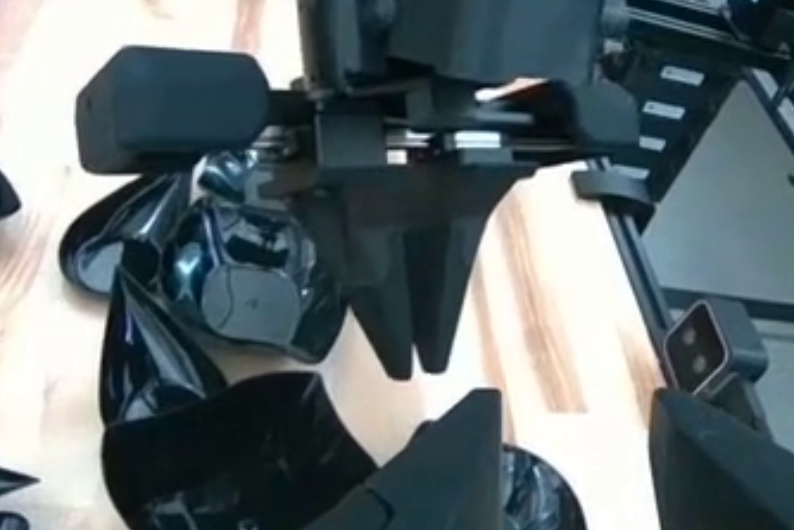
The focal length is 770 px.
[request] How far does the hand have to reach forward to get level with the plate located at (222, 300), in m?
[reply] around 0.234 m
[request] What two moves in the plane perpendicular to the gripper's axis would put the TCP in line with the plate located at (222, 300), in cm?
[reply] left: 14.4 cm, down: 6.8 cm
